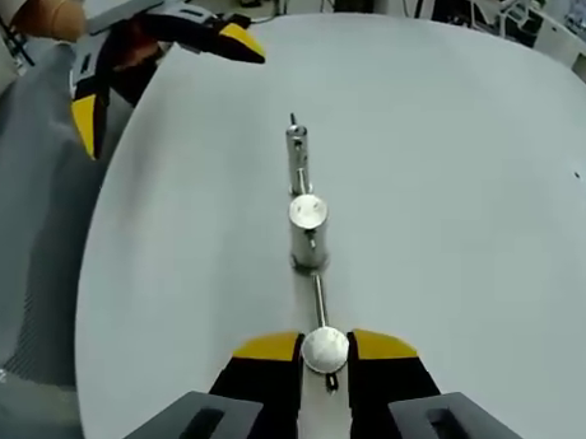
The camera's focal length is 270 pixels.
Q1. From the viewpoint of this shot, is the spot at pixel 214,22 under 8 centimeters away? Yes or no?
A1. No.

Q2. depth of the spot at pixel 149,325
A2. Around 16.6 centimeters.

Q3. What is the Euclidean distance between the spot at pixel 149,325 and the spot at pixel 238,425?
A3. Around 15.4 centimeters.

Q4. Check: the spot at pixel 238,425 nearer than 8 centimeters to camera? Yes or no?
A4. Yes.

Q5. How far away from the viewer does the spot at pixel 385,148 sit?
A5. Around 23.3 centimeters.

Q6. How far does the spot at pixel 147,118 lie from the point of view of this shot?
A6. Around 28.6 centimeters.

Q7. Give me the range from the camera to the spot at pixel 418,227.
A7. Around 19.1 centimeters.

